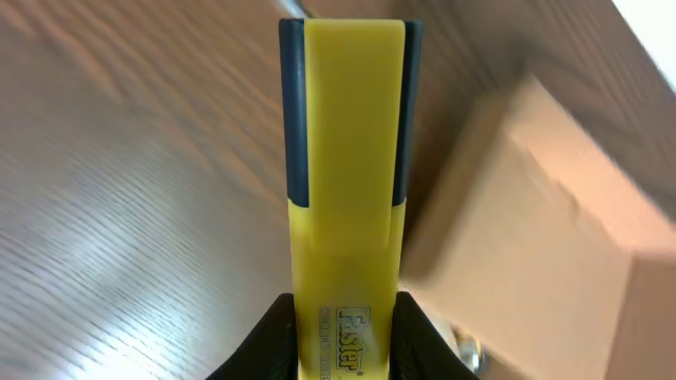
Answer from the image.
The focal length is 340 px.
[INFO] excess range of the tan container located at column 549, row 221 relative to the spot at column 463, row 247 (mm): 34
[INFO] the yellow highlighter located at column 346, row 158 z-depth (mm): 67
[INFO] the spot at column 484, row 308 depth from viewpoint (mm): 210
